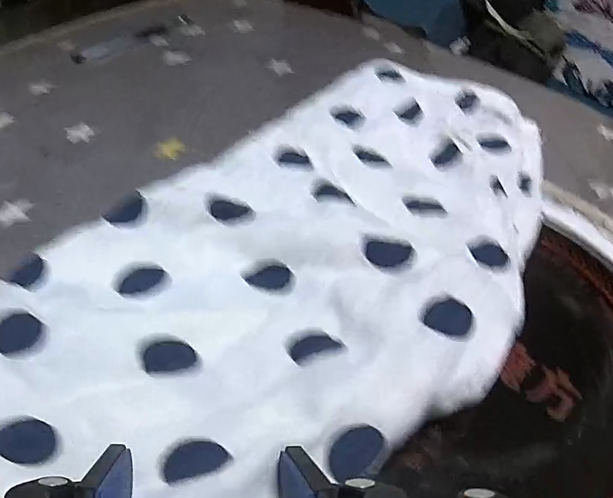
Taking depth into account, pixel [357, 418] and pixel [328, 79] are 33 cm apart.
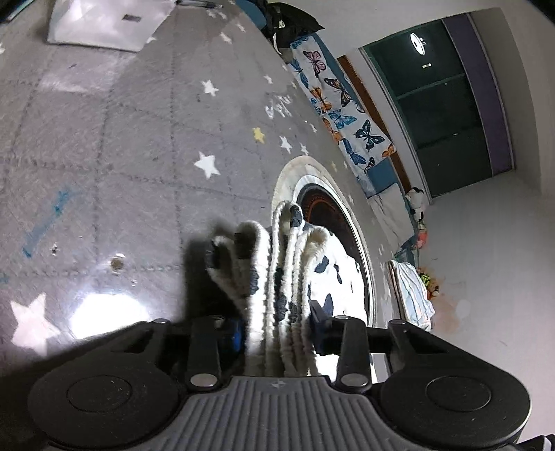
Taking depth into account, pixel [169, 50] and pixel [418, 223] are 261 cm apart.
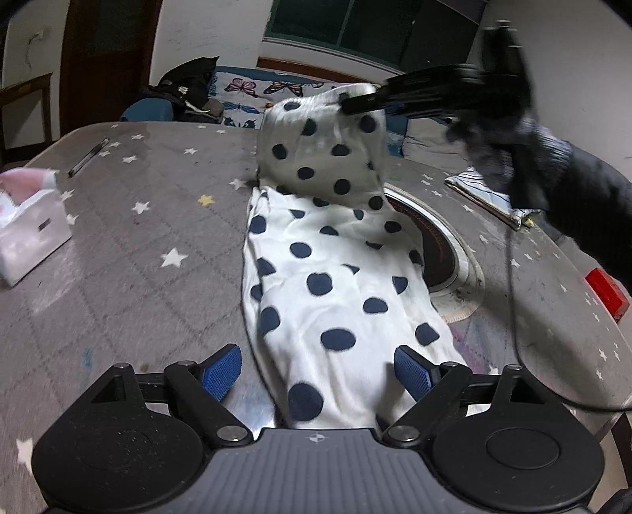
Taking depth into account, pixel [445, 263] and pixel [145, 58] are 223 cm apart.
